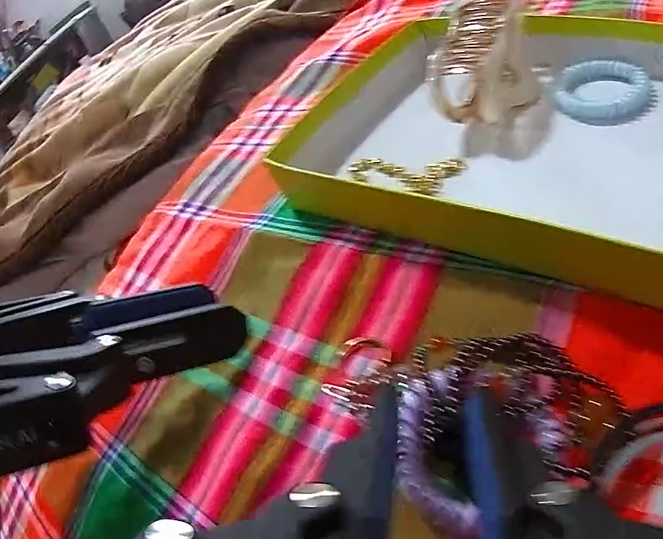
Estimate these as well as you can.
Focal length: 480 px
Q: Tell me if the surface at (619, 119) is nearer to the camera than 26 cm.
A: Yes.
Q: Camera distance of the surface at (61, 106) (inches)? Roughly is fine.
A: 43 in.
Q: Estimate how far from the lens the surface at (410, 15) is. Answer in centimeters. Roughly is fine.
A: 35 cm.
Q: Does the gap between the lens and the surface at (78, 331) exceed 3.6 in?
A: Yes.
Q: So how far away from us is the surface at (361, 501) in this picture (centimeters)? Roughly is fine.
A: 8 cm.
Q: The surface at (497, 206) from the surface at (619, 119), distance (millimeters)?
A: 78 mm.
